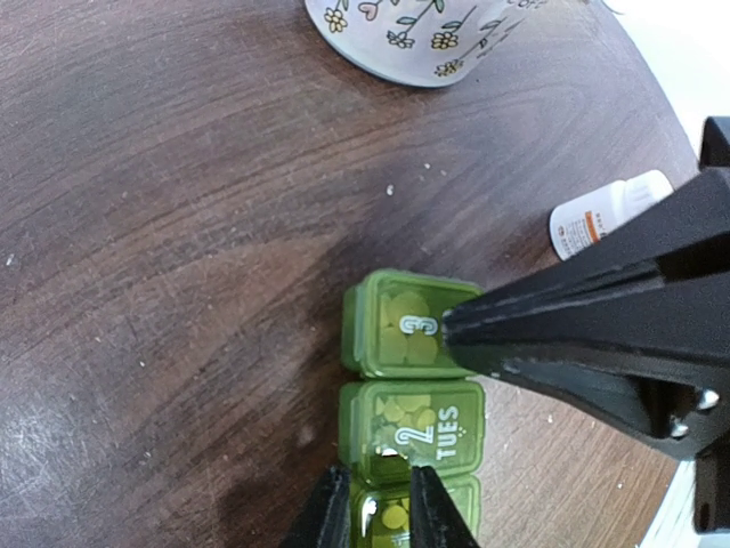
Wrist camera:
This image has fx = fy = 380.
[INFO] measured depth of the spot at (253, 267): 11.1 cm
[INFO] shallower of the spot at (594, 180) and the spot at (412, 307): the spot at (412, 307)
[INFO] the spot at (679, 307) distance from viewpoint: 5.3 cm
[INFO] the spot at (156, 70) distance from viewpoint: 10.6 cm
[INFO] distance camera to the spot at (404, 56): 12.5 cm
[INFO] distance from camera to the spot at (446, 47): 11.9 cm
